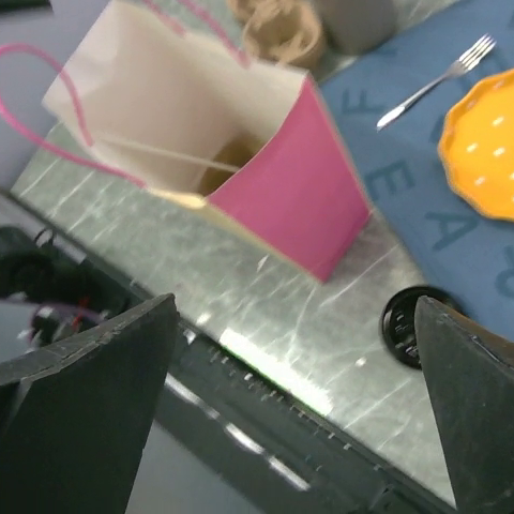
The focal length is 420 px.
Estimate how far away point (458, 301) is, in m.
0.465
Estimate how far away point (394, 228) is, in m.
0.509
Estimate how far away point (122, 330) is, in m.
0.109
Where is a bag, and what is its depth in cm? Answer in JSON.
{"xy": [228, 134], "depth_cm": 55.0}
